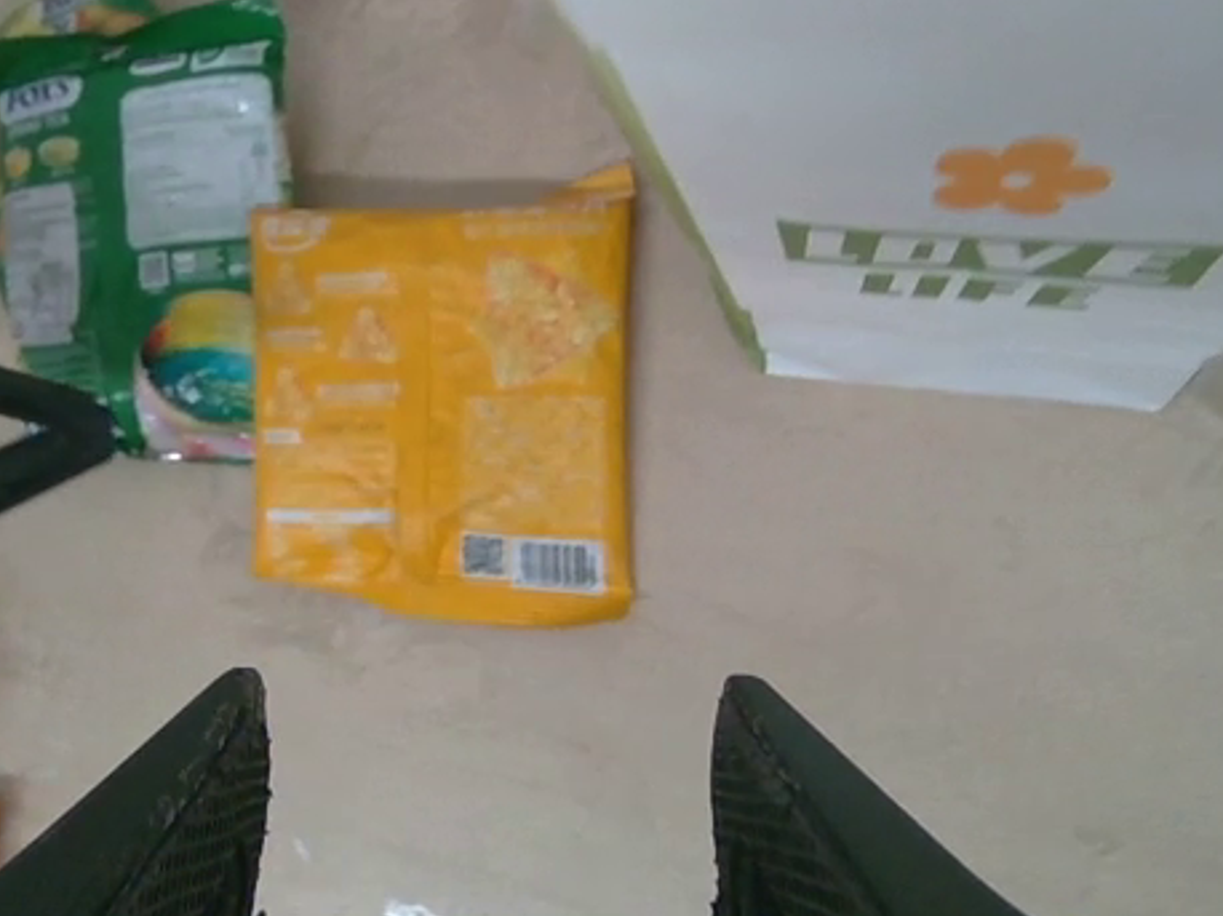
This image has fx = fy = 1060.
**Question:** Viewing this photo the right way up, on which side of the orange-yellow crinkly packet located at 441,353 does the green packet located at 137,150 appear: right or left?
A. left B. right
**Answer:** A

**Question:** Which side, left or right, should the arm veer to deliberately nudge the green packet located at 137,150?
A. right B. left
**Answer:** B

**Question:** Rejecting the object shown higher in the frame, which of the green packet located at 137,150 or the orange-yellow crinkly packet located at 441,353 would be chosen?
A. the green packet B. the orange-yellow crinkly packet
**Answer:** B

